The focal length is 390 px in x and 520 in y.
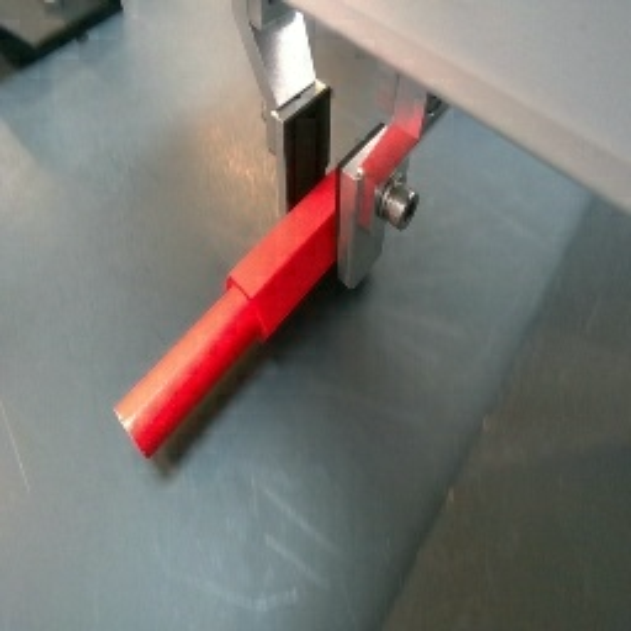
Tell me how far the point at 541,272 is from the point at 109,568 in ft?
0.556

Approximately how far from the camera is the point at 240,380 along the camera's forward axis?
134mm

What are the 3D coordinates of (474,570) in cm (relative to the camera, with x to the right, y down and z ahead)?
(3.9, 4.6, 9.1)

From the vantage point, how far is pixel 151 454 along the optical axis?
120 mm

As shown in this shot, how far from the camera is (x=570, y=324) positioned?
122mm

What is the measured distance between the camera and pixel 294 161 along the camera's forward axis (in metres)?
0.142

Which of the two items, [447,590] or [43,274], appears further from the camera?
[43,274]

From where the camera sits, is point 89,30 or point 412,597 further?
point 89,30

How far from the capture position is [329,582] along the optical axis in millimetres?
107

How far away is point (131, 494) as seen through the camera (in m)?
0.118

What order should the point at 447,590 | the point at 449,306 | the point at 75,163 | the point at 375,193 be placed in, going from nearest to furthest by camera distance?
the point at 447,590
the point at 375,193
the point at 449,306
the point at 75,163

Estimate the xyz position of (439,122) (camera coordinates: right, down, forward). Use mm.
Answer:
(66, -73, 193)

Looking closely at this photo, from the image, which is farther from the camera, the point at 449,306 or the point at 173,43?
the point at 173,43

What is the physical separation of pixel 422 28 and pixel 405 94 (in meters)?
0.042

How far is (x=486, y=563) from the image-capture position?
0.090 metres

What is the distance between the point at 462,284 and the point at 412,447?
56 mm

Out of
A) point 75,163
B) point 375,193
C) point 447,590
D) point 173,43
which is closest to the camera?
point 447,590

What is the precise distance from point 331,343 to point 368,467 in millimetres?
35

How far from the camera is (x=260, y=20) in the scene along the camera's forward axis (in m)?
0.113

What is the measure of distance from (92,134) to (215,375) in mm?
130

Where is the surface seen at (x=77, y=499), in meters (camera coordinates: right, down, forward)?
(-0.071, 0.043, 0.118)

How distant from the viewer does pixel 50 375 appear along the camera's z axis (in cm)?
13.6
